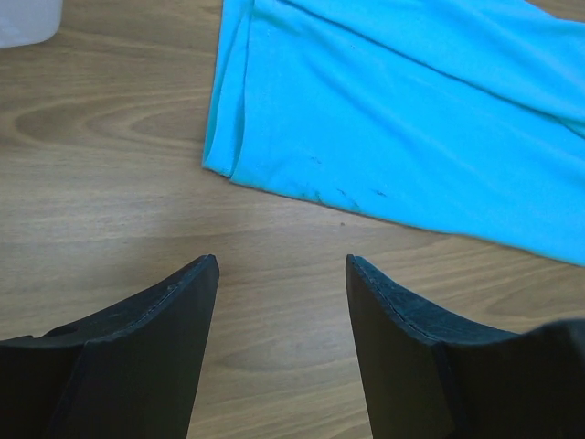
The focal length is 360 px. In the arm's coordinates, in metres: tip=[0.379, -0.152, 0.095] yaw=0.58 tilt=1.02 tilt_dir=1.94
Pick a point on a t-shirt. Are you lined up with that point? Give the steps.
T-shirt: at (402, 119)
Going straight down, the gripper lands at: (244, 262)
Error right in the picture ≈ 0.116 m
Error up in the picture ≈ 0.106 m
Picture right, in the arm's axes = (cos(yaw), sin(yaw)) = (cos(0.58), sin(0.58)) = (0.836, 0.548)
Picture up, in the arm's axes = (-sin(yaw), cos(yaw)) = (-0.548, 0.836)
Move = error right · picture right + error up · picture up = 0.116 · (0.836, 0.548) + 0.106 · (-0.548, 0.836) = (0.039, 0.152) m
Goal = tip + move = (0.379, -0.152) + (0.039, 0.152) = (0.418, 0.000) m
Length of the move = √(0.039² + 0.152²) = 0.157 m
Lined up (within 0.02 m)? 0.157 ≥ 0.02, so no
